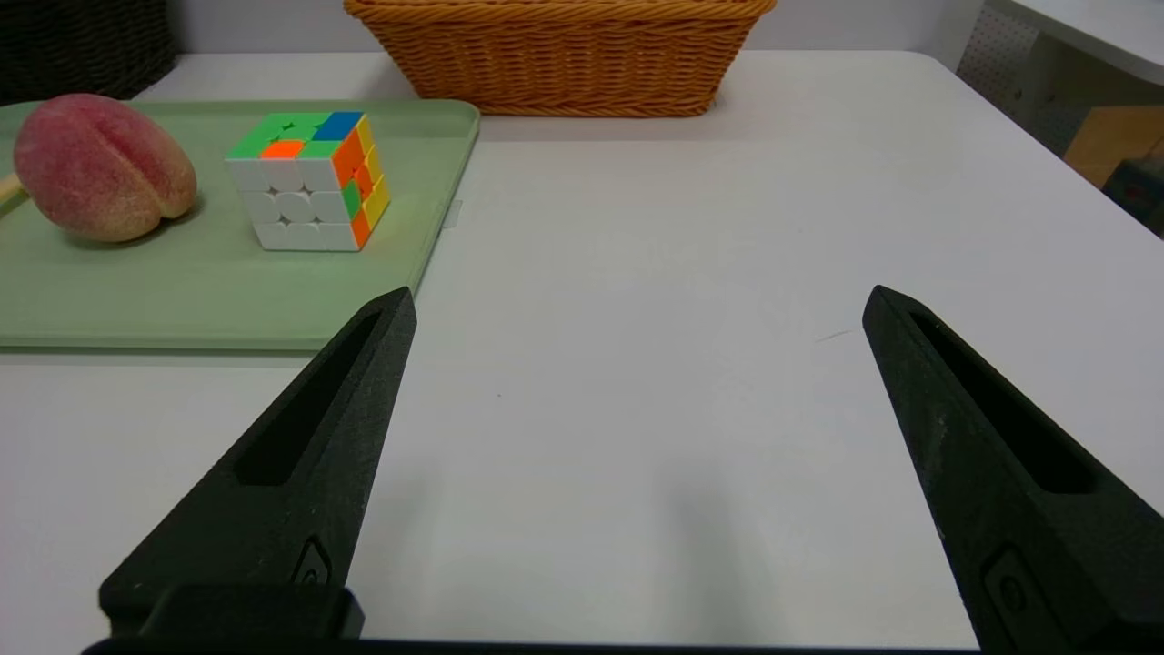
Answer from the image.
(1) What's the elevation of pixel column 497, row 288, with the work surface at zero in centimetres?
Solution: Relative to the work surface, the height of pixel column 497, row 288 is 0.0 centimetres.
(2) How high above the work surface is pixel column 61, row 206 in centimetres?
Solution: Pixel column 61, row 206 is 3.5 centimetres above the work surface.
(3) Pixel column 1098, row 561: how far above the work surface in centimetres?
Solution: Relative to the work surface, the height of pixel column 1098, row 561 is 12.4 centimetres.
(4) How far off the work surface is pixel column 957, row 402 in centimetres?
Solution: Pixel column 957, row 402 is 11.9 centimetres above the work surface.
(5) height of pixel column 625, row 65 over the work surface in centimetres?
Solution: Relative to the work surface, the height of pixel column 625, row 65 is 4.3 centimetres.
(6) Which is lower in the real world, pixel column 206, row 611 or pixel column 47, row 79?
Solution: The one that's lower is pixel column 47, row 79.
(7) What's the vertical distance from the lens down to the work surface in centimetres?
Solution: The lens's height over the work surface is 18.5 centimetres.
